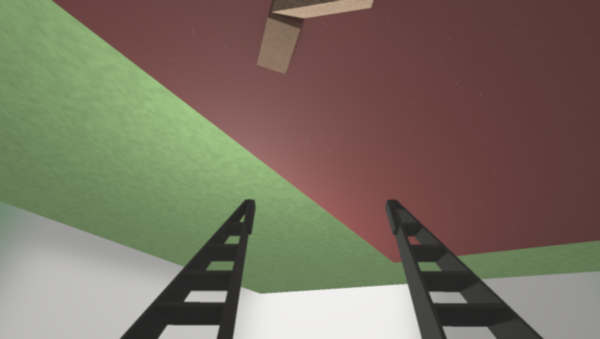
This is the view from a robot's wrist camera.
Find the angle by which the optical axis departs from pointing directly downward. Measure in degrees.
55 degrees

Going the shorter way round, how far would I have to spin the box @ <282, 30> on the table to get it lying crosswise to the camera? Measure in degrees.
72 degrees

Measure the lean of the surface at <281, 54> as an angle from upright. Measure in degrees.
90 degrees

